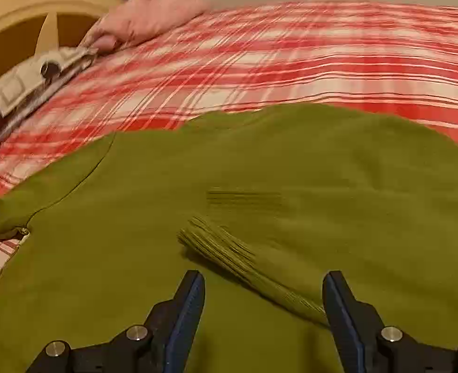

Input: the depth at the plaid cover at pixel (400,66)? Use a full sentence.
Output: In camera coordinates, the plaid cover at pixel (400,66) has a depth of 351 mm.
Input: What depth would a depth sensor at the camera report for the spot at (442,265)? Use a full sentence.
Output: The estimated depth of the spot at (442,265) from the camera is 126 mm.
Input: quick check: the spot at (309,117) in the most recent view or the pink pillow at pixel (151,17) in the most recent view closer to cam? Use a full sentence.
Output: Between the spot at (309,117) in the most recent view and the pink pillow at pixel (151,17) in the most recent view, the one more in the foreground is the spot at (309,117) in the most recent view.
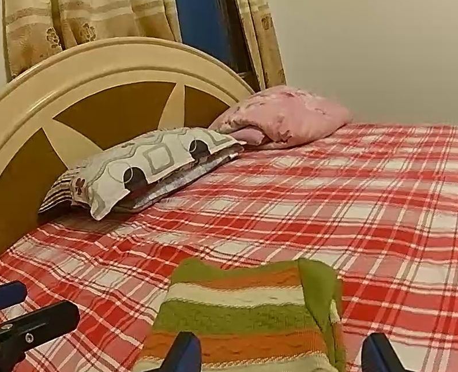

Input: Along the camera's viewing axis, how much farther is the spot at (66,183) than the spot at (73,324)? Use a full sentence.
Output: Compared with the spot at (73,324), the spot at (66,183) is farther from the lens by 742 mm.
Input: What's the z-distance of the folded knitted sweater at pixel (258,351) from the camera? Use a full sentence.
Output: The depth of the folded knitted sweater at pixel (258,351) is 285 mm.
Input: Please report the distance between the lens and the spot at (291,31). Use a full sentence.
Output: The spot at (291,31) appears at a camera distance of 1929 mm.
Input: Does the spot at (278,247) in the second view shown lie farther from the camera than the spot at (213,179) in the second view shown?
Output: Nope.
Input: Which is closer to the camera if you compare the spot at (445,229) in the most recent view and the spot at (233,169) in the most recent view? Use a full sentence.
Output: In the comparison between the spot at (445,229) in the most recent view and the spot at (233,169) in the most recent view, the closer to the camera is the spot at (445,229) in the most recent view.
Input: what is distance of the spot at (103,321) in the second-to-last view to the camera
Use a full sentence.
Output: The range from the camera to the spot at (103,321) in the second-to-last view is 172 mm.
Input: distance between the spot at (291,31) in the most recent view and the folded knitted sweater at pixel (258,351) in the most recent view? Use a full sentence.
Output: The distance from the spot at (291,31) in the most recent view to the folded knitted sweater at pixel (258,351) in the most recent view is 1986 mm.
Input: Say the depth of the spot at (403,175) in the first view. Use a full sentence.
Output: The image puts the spot at (403,175) in the first view at a depth of 188 mm.
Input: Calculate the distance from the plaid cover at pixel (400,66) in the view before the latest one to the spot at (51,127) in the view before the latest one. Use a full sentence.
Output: The vector from the plaid cover at pixel (400,66) in the view before the latest one to the spot at (51,127) in the view before the latest one has a length of 658 mm.
